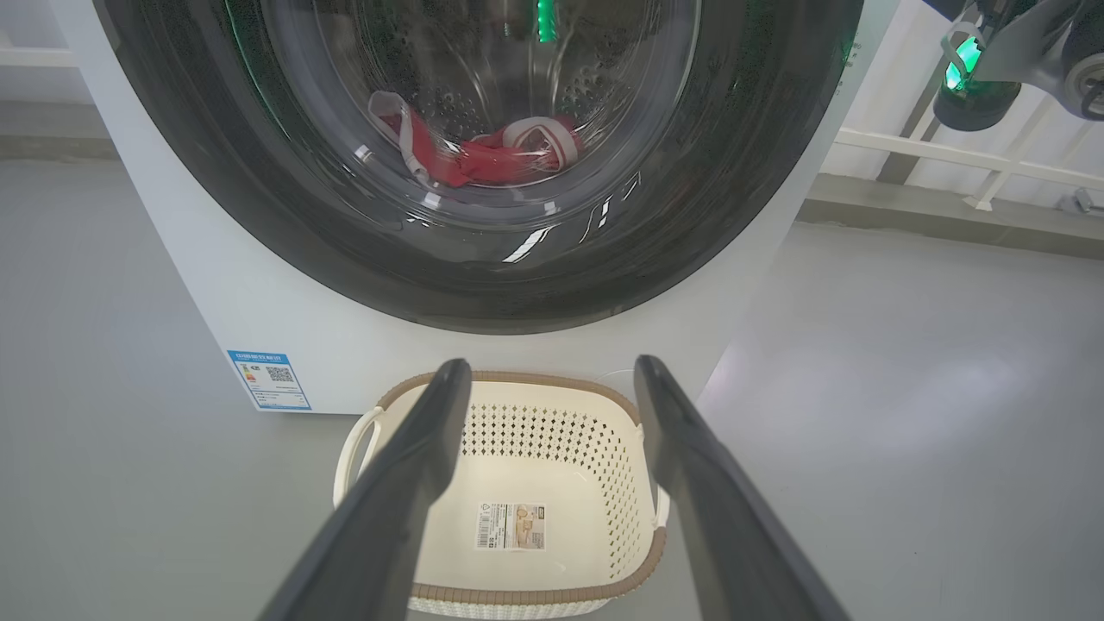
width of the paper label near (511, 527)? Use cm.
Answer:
5 cm
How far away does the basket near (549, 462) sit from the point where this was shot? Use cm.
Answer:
57 cm
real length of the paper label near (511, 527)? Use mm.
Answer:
83 mm
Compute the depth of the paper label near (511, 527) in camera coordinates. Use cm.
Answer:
51 cm
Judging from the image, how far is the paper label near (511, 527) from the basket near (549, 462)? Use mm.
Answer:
98 mm
